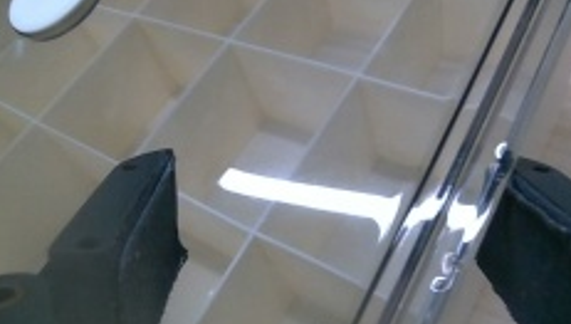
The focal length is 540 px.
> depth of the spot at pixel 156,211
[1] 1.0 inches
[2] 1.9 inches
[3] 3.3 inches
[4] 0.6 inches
[3] 3.3 inches
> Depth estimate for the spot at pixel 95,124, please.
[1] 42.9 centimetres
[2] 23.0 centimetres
[2] 23.0 centimetres
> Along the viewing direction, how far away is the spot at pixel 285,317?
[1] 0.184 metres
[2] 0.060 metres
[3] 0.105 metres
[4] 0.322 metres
[1] 0.184 metres
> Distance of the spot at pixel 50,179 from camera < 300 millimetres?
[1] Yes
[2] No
[1] Yes
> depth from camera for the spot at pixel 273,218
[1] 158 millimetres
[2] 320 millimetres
[1] 158 millimetres
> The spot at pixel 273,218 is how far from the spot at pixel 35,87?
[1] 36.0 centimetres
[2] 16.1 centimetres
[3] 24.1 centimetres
[2] 16.1 centimetres
